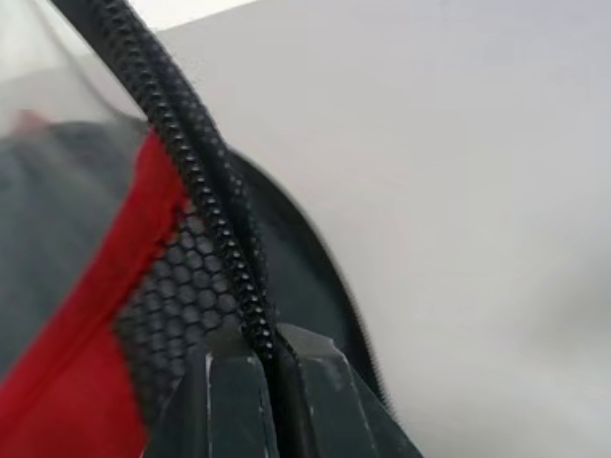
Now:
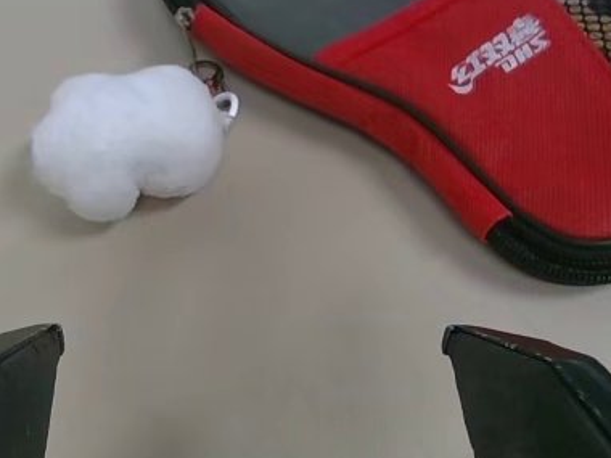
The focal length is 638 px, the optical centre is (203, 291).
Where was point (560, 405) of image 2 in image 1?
on the gripper
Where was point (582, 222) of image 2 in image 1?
out of view
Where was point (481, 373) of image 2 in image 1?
on the gripper
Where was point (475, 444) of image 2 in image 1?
on the gripper
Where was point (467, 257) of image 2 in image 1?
out of view
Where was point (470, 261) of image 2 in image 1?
out of view
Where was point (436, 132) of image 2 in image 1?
out of view
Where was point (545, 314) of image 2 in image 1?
out of view
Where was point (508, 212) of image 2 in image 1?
out of view
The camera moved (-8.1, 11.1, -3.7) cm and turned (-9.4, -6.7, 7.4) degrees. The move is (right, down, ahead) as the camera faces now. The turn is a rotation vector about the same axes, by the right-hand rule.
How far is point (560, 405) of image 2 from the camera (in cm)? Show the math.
In image 1: it moves with the camera, so can't triangulate
Depth: about 7.3 cm
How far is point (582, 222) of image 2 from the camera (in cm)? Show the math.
In image 1: out of view, so can't triangulate
Depth: about 18.1 cm
